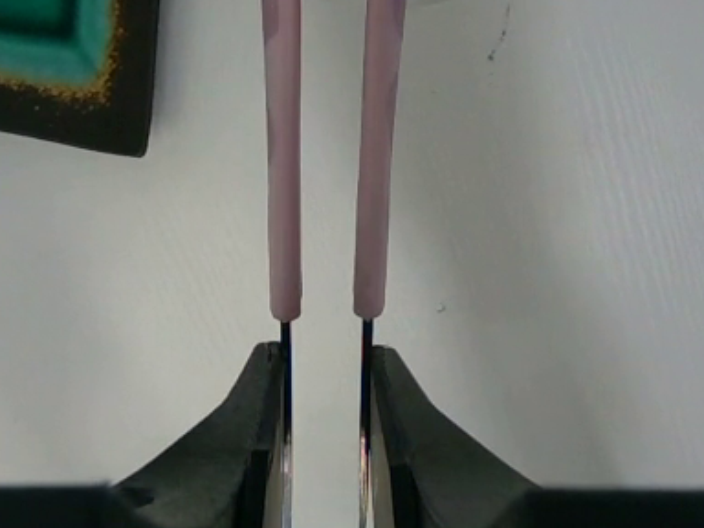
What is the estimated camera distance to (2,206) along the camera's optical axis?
0.366 m

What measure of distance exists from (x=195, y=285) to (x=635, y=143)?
0.221 meters

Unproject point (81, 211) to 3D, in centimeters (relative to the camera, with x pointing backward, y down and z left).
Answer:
(-36.2, -2.7, 13.7)

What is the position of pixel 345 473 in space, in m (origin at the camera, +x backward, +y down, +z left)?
(-0.397, 0.116, 0.004)

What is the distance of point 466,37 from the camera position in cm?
31.0

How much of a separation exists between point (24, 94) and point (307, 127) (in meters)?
0.131

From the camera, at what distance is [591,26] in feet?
0.991

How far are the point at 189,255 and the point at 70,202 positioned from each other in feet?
0.217

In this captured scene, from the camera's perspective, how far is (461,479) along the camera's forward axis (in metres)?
0.080

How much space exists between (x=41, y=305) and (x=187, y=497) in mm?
347

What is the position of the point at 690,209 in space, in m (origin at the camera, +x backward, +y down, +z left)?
(-0.325, -0.024, -0.152)

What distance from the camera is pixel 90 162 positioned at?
352 millimetres

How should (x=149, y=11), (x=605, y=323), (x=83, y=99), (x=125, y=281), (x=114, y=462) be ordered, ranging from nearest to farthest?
1. (x=149, y=11)
2. (x=83, y=99)
3. (x=605, y=323)
4. (x=125, y=281)
5. (x=114, y=462)

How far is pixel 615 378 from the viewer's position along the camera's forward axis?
0.358 m

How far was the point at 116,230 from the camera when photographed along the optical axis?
0.363 m

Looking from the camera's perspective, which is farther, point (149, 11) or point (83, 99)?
point (83, 99)

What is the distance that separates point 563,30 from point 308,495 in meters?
0.276

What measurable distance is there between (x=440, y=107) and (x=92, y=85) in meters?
0.158

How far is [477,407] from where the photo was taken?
37.3cm

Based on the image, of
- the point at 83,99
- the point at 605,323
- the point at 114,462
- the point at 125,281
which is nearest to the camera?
the point at 83,99

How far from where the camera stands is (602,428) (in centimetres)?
36.9

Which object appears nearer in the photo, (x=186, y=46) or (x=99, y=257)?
(x=186, y=46)

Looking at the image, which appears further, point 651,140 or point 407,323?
point 407,323
